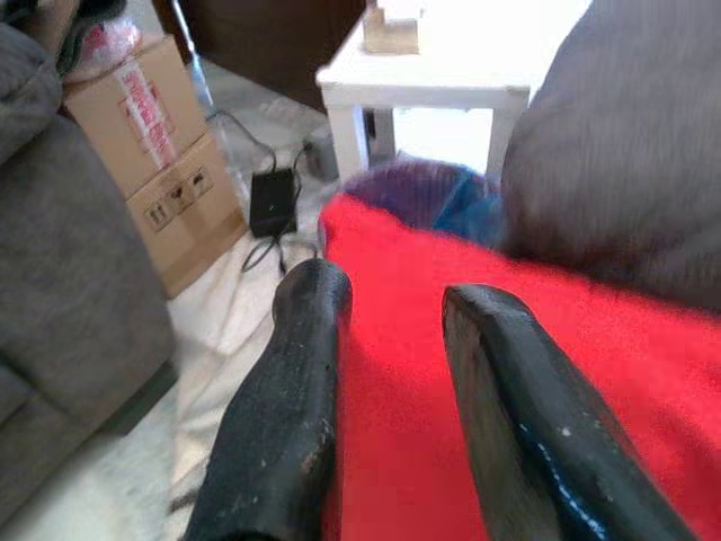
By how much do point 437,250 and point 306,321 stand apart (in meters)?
0.166

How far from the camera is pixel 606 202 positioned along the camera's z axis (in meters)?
0.204

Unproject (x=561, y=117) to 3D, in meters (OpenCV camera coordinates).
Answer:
(0.101, -0.079, 0.233)

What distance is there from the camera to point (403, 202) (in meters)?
0.709

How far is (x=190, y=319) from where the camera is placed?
84.9 cm

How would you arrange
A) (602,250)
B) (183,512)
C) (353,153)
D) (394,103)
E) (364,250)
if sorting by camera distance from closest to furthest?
1. (602,250)
2. (364,250)
3. (183,512)
4. (394,103)
5. (353,153)

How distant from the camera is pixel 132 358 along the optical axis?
0.633 m

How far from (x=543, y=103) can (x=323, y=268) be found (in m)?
0.213

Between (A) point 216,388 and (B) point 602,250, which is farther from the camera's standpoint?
(A) point 216,388

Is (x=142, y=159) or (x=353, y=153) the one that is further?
(x=353, y=153)

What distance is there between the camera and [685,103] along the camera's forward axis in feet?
0.670

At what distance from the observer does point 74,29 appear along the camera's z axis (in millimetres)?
565

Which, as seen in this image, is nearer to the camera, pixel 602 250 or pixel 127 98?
pixel 602 250

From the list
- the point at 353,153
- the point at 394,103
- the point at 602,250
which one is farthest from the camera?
the point at 353,153

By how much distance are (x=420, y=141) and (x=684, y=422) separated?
1045mm

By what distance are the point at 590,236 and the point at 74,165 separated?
505mm

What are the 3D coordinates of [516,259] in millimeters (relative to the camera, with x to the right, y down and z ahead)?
(84, -6, 255)

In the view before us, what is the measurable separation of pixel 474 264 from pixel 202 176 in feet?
2.421

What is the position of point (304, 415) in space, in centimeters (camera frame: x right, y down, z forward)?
(-0.8, 1.8, 5.7)

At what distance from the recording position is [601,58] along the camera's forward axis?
0.249 m

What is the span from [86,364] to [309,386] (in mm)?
626

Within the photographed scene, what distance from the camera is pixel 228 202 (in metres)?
0.922

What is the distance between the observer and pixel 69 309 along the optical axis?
0.529m
